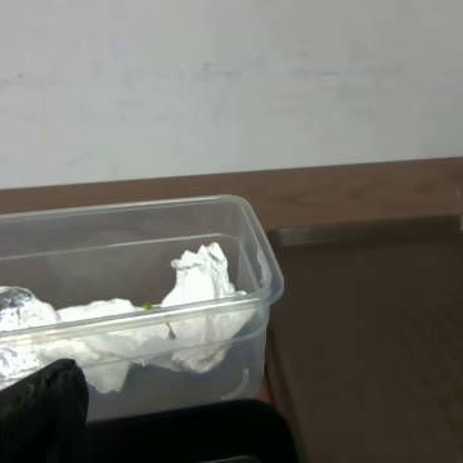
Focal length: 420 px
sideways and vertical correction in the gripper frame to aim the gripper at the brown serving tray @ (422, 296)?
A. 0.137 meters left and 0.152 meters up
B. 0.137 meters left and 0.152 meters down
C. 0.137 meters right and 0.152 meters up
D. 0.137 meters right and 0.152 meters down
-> D
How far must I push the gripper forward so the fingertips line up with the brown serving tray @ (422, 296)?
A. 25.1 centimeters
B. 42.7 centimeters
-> A
